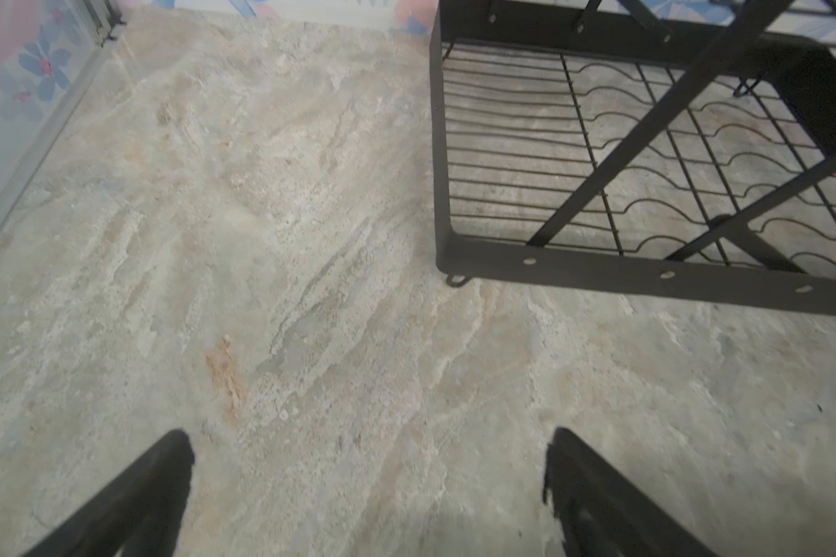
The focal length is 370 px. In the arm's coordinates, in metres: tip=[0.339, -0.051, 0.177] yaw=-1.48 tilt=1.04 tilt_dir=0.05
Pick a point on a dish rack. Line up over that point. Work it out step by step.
Dish rack: at (689, 155)
Where the gripper would land: (350, 474)
Gap right in the image ≈ 0.338 m
Gap up in the image ≈ 0.253 m
Image right, in the arm's axes = (cos(yaw), sin(yaw)) = (cos(-1.48), sin(-1.48)) = (0.091, -0.996)
Image up, in the arm's axes = (-sin(yaw), cos(yaw)) = (0.996, 0.091)
Move = gap right · image right + gap up · image up = 0.338 · (0.091, -0.996) + 0.253 · (0.996, 0.091) = (0.283, -0.314) m
Goal = tip + move = (0.339, -0.051) + (0.283, -0.314) = (0.622, -0.365) m
Distance to move = √(0.283² + (-0.314)²) = 0.423 m
Lined up already (within 0.02 m)? 0.423 ≥ 0.02, so no
